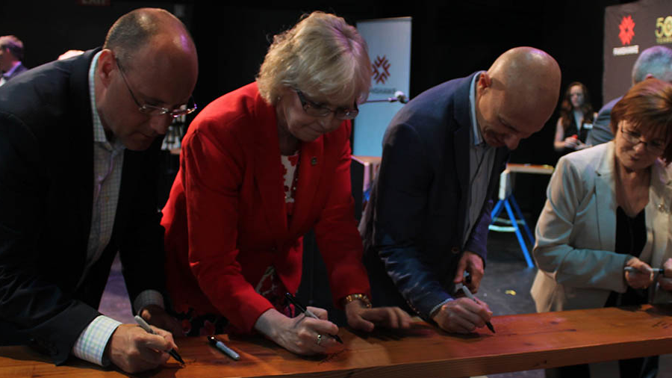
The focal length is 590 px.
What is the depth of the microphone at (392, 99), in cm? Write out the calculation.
Edges: (366, 100), (408, 100)
Real span across the view: about 30.1 cm
Span in the image = 408 - 366 = 42 px
Distance from the camera = focal length * real span / span in the image = 590 * 30.1 / 42 = 422.8 cm
